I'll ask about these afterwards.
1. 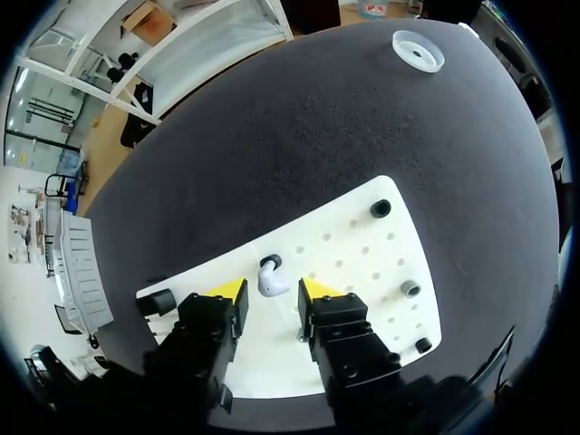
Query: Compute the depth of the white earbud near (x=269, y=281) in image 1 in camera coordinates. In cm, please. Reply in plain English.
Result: Looking through the camera, the white earbud near (x=269, y=281) in image 1 is about 10.3 cm away.
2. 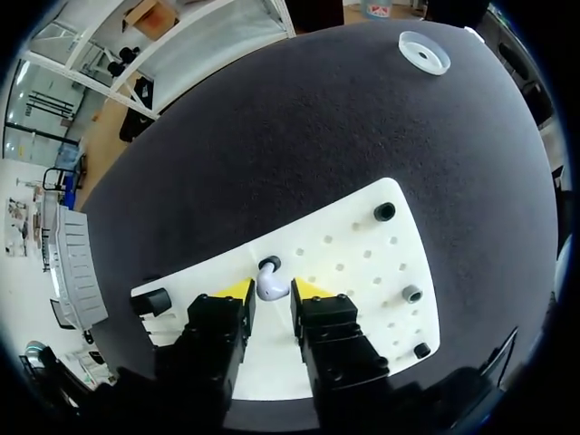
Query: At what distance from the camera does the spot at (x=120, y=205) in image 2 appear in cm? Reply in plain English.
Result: The distance between the lens and the spot at (x=120, y=205) in image 2 is 19.6 cm.
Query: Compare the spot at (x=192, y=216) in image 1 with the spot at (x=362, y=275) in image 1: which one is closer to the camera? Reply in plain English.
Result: Between the spot at (x=192, y=216) in image 1 and the spot at (x=362, y=275) in image 1, the one more in the foreground is the spot at (x=362, y=275) in image 1.
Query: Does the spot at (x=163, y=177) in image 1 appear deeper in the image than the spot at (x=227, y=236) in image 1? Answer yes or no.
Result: Yes
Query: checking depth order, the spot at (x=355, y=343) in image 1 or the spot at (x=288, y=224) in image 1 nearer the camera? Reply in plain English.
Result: In the comparison between the spot at (x=355, y=343) in image 1 and the spot at (x=288, y=224) in image 1, the closer to the camera is the spot at (x=355, y=343) in image 1.
